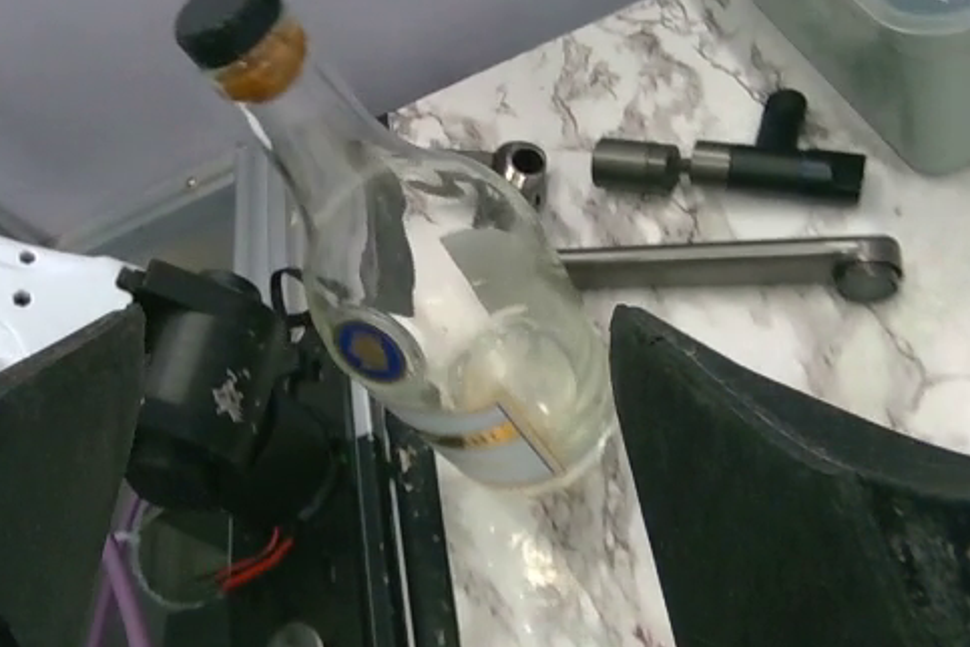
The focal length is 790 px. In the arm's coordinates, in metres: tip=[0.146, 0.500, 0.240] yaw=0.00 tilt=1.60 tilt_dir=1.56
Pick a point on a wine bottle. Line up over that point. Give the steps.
Wine bottle: pixel (442, 300)
Where the gripper would land: (633, 634)
Gap right in the image ≈ -0.016 m
Gap up in the image ≈ 0.065 m
Image right, in the arm's axes = (cos(yaw), sin(yaw)) = (cos(0.00), sin(0.00)) = (1.000, 0.000)
Image up, in the arm's axes = (-sin(yaw), cos(yaw)) = (0.000, 1.000)
Move = gap right × image right + gap up × image up = -0.016 × (1.000, 0.000) + 0.065 × (0.000, 1.000) = (-0.016, 0.065) m
Target = tip + move = (0.146, 0.500) + (-0.016, 0.065) = (0.130, 0.565) m
Length of the move = √((-0.016)² + 0.065²) = 0.067 m
Lined up before moving (within 0.02 m)? 0.067 ≥ 0.02, so no
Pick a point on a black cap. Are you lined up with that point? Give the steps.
Black cap: pixel (231, 11)
Where the gripper would land: (633, 634)
Gap right in the image ≈ -0.026 m
Gap up in the image ≈ 0.082 m
Image right, in the arm's axes = (cos(yaw), sin(yaw)) = (cos(0.00), sin(0.00)) = (1.000, 0.000)
Image up, in the arm's axes = (-sin(yaw), cos(yaw)) = (0.000, 1.000)
Move = gap right × image right + gap up × image up = -0.026 × (1.000, 0.000) + 0.082 × (0.000, 1.000) = (-0.026, 0.082) m
Target = tip + move = (0.146, 0.500) + (-0.026, 0.082) = (0.120, 0.582) m
Length of the move = √((-0.026)² + 0.082²) = 0.086 m
Lined up (within 0.02 m)? 0.086 ≥ 0.02, so no
